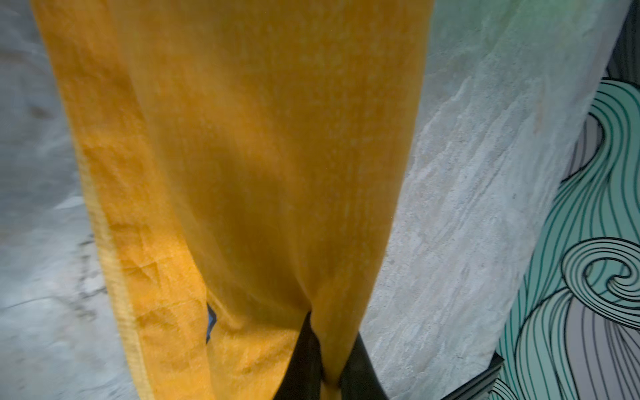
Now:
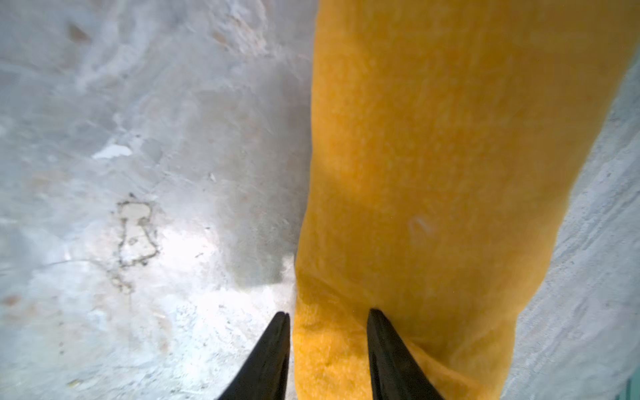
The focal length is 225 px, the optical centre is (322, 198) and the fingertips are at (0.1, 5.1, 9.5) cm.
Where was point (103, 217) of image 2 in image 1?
[65, 258]
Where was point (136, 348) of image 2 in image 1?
[99, 369]
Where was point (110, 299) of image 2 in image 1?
[72, 329]
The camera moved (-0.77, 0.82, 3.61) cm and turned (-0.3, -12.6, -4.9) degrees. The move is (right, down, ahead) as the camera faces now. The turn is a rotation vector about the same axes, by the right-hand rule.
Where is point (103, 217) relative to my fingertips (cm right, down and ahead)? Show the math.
Same point in image 1: (65, 258)
Lens distortion: small
Corrected for the turn = (65, 258) rotated by (0.3, 12.6, 4.9) degrees = (154, 230)
Parallax in x = 154 - 103 = 51 px
Pixels from centre = 154 - 322 = -168 px
Depth = (focal length * move right - pixels from centre * move ahead) / parallax = (225 * (-0.77) - (-168) * 3.61) / 51 = (-173.25 - (-606.48)) / 51 = 433.23 / 51 = 8.5 cm
Right of the camera = (x - centre x) * depth / focal length = (103 - 322) * 8.5 / 225 = -8.3 cm
Down from the camera = (y - centre y) * depth / focal length = (217 - 198) * 8.5 / 225 = 0.7 cm
From the fingertips = (right, down, depth) - fingertips = (-8.3, 0.7, 8.5) - (0.1, 5.1, 9.5) = (-8.4, -4.4, -1.0) cm
If I closed now, would that point be between the fingertips? no
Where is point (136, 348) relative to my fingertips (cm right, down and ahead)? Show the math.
Same point in image 1: (99, 369)
Lens distortion: small
Corrected for the turn = (99, 369) rotated by (0.3, 12.6, 4.9) degrees = (171, 325)
Parallax in x = 171 - 136 = 35 px
Pixels from centre = 171 - 322 = -151 px
Depth = (focal length * move right - pixels from centre * move ahead) / parallax = (225 * (-0.77) - (-151) * 3.61) / 35 = (-173.25 - (-545.11)) / 35 = 371.86 / 35 = 10.6 cm
Right of the camera ~ -8.9 cm
Down from the camera ~ 6.6 cm
From the fingertips = (right, down, depth) - fingertips = (-8.9, 6.6, 10.6) - (0.1, 5.1, 9.5) = (-9.0, 1.5, 1.1) cm
If I closed now, would that point be between the fingertips? no
